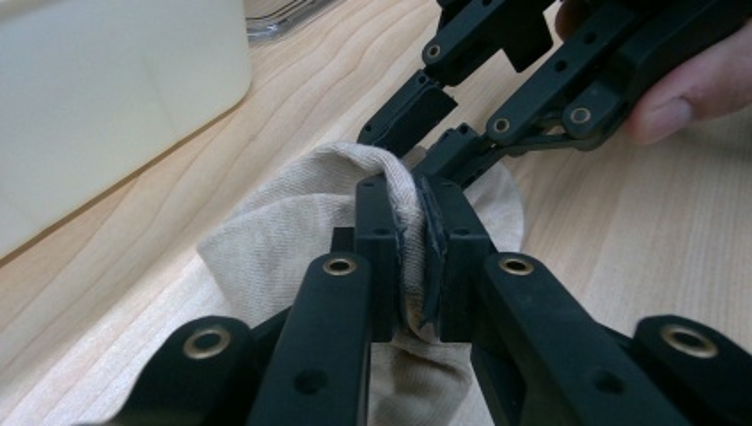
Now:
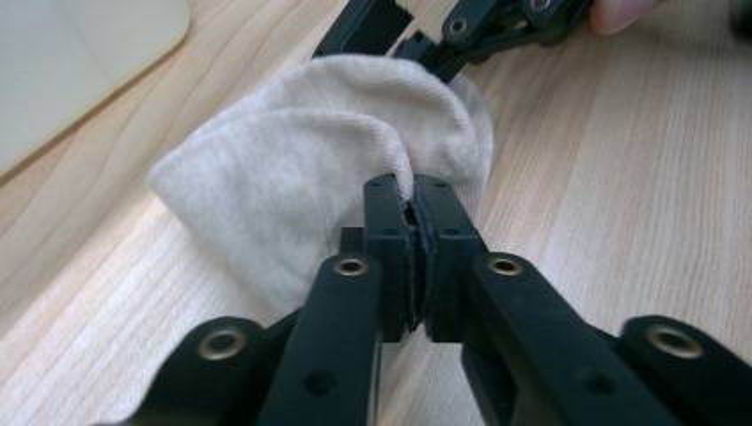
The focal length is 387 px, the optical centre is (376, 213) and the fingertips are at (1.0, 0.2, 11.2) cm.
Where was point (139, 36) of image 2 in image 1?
[206, 97]
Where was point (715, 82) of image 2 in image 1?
[741, 182]
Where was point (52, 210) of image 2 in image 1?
[108, 249]
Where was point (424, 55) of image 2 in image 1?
[466, 146]
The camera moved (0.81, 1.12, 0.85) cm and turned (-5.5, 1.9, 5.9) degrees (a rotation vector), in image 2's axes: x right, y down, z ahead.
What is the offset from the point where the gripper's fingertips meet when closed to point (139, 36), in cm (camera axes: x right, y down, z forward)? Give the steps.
Match in image 1: (206, 97)
Lens distortion: small
With the camera's turn undone = (206, 97) rotated by (5.5, -1.9, -5.9) degrees = (171, 73)
Shift in y = 73 - 36 = 37 px
Pixels from centre = 73 - 213 = -140 px
Depth = (focal length * move down - pixels from centre * move ahead) / shift = (387 * 1.12 - (-140) * 0.85) / 37 = (433.44 - (-119)) / 37 = 552.44 / 37 = 14.9 cm
Right of the camera ≈ -9.3 cm
Down from the camera ≈ -6.9 cm
From the fingertips = (right, down, depth) - fingertips = (-9.3, -6.9, 14.9) - (1.0, 0.2, 11.2) = (-10.3, -7.1, 3.7) cm
Between the fingers? no
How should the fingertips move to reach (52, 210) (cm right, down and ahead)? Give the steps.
Match in image 1: (108, 249)
Lens distortion: small
With the camera's turn undone = (108, 249) rotated by (5.5, -1.9, -5.9) degrees = (94, 241)
Shift in x = 94 - 52 = 42 px
Pixels from centre = 94 - 376 = -282 px
Depth = (focal length * move right - pixels from centre * move ahead) / shift = (387 * 0.81 - (-282) * 0.85) / 42 = (313.47 - (-239.7)) / 42 = 553.17 / 42 = 13.2 cm
Right of the camera = (x - centre x) * depth / focal length = (52 - 376) * 13.2 / 387 = -11.1 cm
Down from the camera = (y - centre y) * depth / focal length = (210 - 213) * 13.2 / 387 = -0.1 cm
From the fingertips = (right, down, depth) - fingertips = (-11.1, -0.1, 13.2) - (1.0, 0.2, 11.2) = (-12.1, -0.3, 2.0) cm
Between the fingers? no
